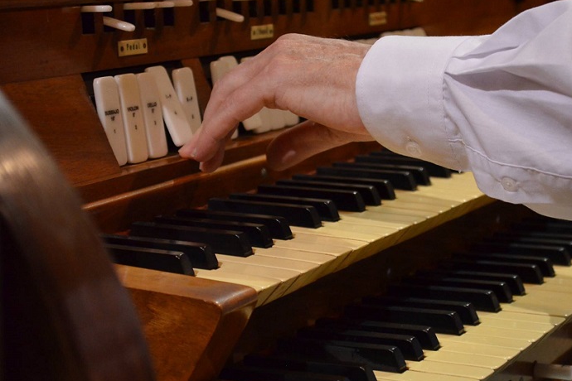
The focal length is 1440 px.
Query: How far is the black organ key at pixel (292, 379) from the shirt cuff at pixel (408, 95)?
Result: roughly 194 millimeters
